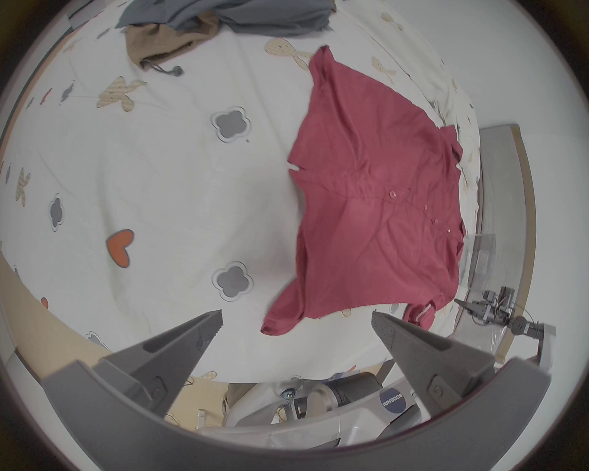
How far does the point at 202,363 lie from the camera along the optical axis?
0.167 meters

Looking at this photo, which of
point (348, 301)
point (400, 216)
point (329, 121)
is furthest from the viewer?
point (400, 216)

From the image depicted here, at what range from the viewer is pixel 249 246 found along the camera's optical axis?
0.583ft

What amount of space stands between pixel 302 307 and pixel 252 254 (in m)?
0.093

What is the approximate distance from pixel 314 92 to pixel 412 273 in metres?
0.383

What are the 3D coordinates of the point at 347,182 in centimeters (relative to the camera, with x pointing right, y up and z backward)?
(7.4, 7.6, -21.1)

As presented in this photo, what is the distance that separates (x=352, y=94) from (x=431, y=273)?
0.437m

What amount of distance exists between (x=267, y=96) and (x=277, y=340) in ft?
1.094

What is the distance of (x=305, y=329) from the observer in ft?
0.715

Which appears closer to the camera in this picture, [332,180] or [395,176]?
[332,180]

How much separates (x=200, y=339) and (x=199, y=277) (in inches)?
4.44

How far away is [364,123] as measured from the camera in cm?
21.6

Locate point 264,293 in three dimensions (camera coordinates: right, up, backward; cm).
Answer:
(-3.8, -7.1, -19.0)

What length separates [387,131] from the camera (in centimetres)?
23.6

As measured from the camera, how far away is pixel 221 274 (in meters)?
0.170

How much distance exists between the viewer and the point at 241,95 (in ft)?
0.495

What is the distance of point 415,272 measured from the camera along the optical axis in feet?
0.998

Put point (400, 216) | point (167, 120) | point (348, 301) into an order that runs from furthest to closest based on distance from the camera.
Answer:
point (400, 216) > point (348, 301) > point (167, 120)

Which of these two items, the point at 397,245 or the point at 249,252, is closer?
the point at 249,252

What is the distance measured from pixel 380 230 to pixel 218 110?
0.289 meters

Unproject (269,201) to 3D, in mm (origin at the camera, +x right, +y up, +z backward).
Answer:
(-28, 40, -180)

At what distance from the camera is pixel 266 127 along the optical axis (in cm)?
16.8
